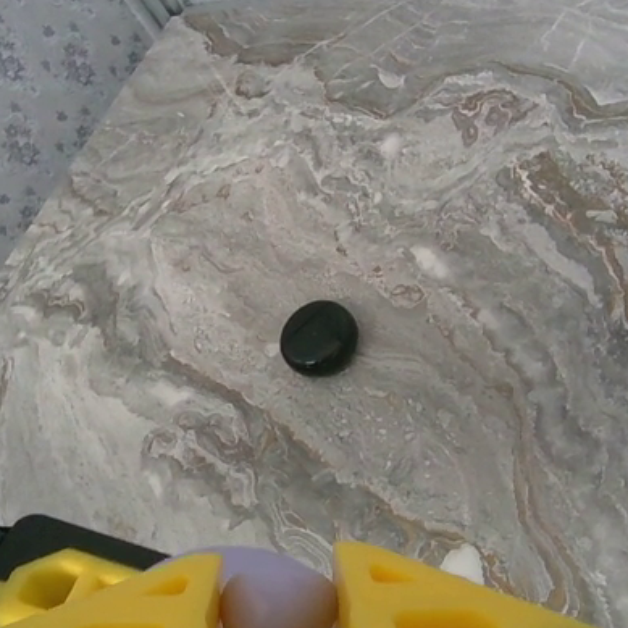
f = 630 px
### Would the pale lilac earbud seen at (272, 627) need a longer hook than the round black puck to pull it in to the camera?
no

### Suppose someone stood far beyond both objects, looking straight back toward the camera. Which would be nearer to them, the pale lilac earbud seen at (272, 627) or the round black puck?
the round black puck

